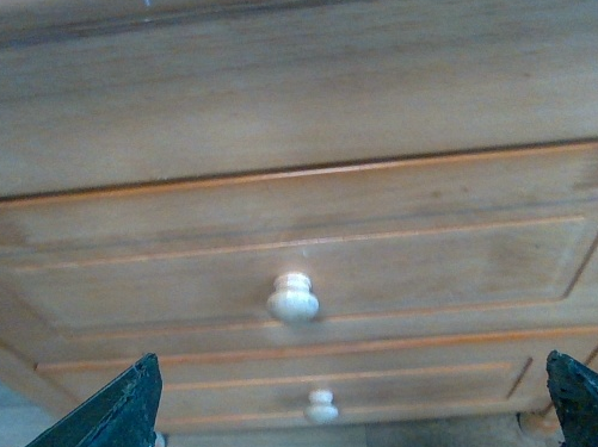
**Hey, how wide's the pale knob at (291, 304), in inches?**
About 0.9 in across.

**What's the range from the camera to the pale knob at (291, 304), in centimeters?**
It's about 22.5 cm away.

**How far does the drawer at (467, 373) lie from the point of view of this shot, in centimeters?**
Roughly 33.0 cm.

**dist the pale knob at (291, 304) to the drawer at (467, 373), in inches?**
About 6.7 in.

